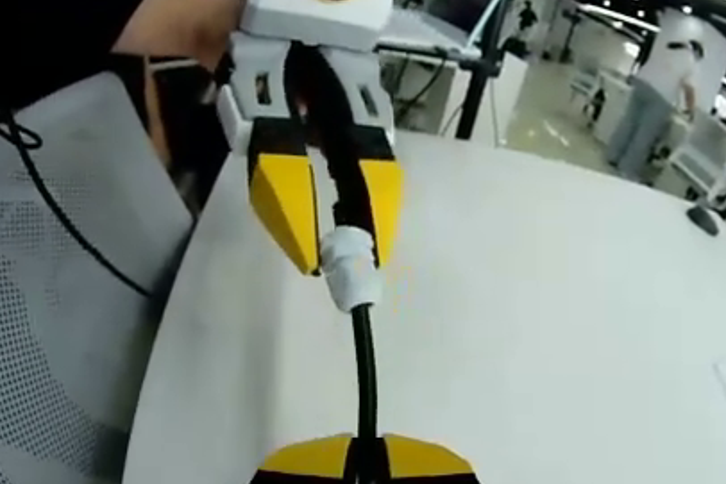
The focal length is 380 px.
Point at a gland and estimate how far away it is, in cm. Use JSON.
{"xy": [353, 258], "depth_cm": 13.6}
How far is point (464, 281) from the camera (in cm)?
32.8
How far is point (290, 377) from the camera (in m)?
0.233
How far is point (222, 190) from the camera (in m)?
0.380
